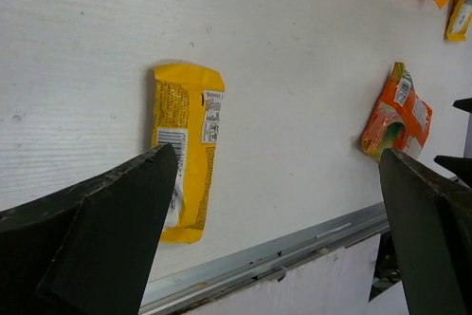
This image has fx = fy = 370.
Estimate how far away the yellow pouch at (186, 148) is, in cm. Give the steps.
Actual size ≈ 13.5 cm
Edge pixels: (183, 242), (190, 64)
Size in pixels = √((190 − 183)² + (242 − 64)²) = 178 px
Depth = focal length × actual size / size in pixels = 370 × 13.5 / 178 = 28.1 cm
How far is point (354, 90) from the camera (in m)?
0.455
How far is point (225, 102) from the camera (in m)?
0.319
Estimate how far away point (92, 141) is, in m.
0.245
